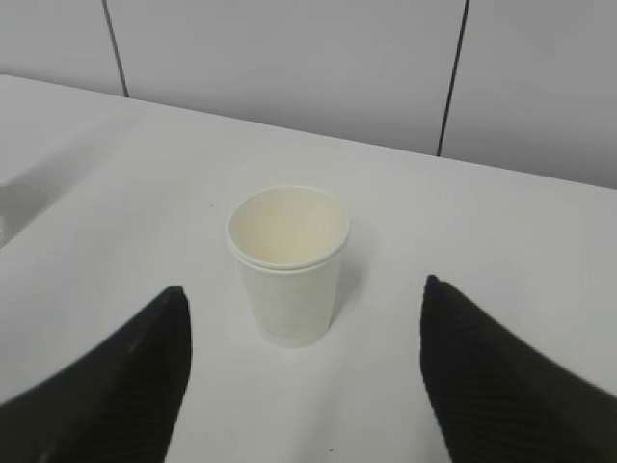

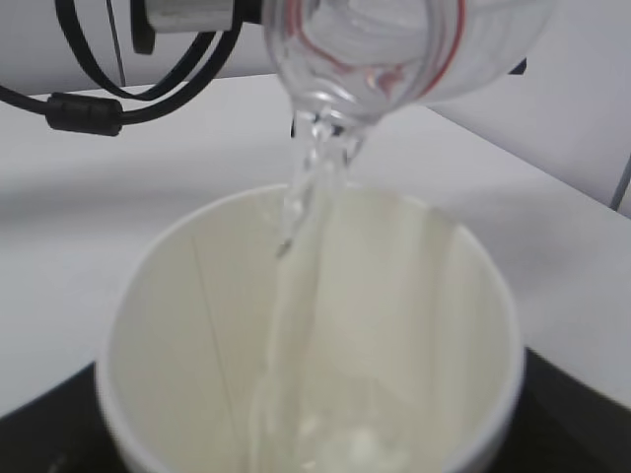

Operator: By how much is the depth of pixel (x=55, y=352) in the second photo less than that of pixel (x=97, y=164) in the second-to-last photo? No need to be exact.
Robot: 0.25 m
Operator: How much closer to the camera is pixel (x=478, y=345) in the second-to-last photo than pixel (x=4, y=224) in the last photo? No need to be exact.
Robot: 0.26 m
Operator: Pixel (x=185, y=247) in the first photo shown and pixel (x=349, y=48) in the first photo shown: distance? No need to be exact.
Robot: 0.27 m
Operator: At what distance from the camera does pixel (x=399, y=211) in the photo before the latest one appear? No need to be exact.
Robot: 0.42 m
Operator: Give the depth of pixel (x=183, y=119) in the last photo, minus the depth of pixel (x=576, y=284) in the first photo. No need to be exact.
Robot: 0.20 m
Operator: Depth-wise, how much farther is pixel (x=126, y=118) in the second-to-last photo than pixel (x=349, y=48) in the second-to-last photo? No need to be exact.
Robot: 0.08 m
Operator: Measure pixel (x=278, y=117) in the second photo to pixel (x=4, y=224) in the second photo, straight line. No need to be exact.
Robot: 0.29 m
